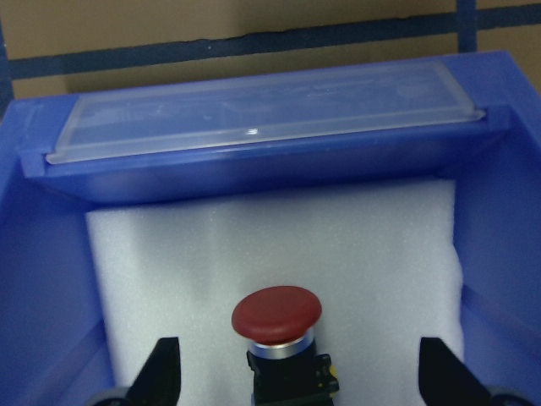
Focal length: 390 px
| closest to end effector among the red-capped button @ (276, 315) and the blue bin @ (457, 117) | the red-capped button |
